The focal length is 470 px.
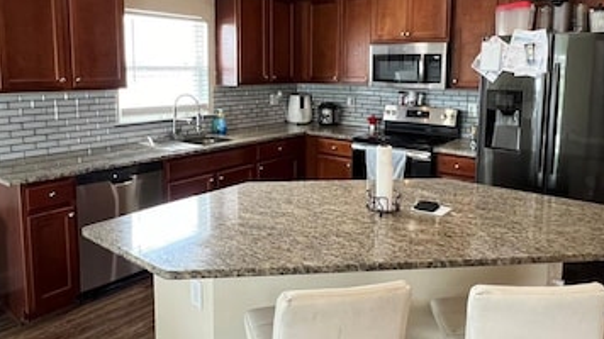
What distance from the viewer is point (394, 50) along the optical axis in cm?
412

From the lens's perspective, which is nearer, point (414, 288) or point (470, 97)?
point (414, 288)

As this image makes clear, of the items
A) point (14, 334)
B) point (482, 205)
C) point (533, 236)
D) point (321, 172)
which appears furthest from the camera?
point (321, 172)

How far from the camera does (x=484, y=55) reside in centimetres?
328

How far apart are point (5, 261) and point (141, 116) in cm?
148

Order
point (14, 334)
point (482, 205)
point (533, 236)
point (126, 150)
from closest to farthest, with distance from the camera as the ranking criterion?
point (533, 236) < point (482, 205) < point (14, 334) < point (126, 150)

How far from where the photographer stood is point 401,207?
211 cm

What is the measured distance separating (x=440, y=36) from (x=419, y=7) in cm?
32

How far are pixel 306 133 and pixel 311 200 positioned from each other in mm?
2483

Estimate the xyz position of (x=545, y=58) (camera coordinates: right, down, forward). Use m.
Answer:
(1.58, -0.72, 2.97)

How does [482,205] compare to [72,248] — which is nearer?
[482,205]

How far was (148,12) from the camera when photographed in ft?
12.4

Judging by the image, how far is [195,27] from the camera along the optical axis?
4242 millimetres

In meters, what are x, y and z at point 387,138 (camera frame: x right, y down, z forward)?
(0.78, -0.30, 4.28)

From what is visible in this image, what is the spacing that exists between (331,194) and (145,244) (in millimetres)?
953

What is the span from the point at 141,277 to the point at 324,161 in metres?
1.94

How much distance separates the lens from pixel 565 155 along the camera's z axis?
299 centimetres

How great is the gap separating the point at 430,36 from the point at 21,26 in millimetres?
3007

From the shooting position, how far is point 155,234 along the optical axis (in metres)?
1.77

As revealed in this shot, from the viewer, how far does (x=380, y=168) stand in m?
1.99

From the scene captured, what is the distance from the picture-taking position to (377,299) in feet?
4.54

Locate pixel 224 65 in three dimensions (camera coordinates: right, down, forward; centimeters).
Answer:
(-72, -99, 436)

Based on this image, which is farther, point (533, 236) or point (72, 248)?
point (72, 248)
